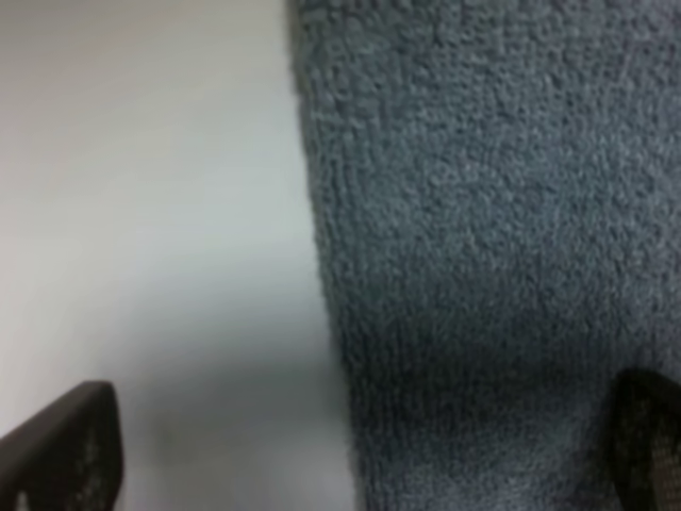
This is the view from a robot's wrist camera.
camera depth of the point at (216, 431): 12.5 cm
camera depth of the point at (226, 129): 10.6 cm
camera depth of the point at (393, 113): 10.5 cm
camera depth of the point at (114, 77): 10.3 cm
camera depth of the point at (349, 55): 10.2 cm
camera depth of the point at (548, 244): 11.3 cm
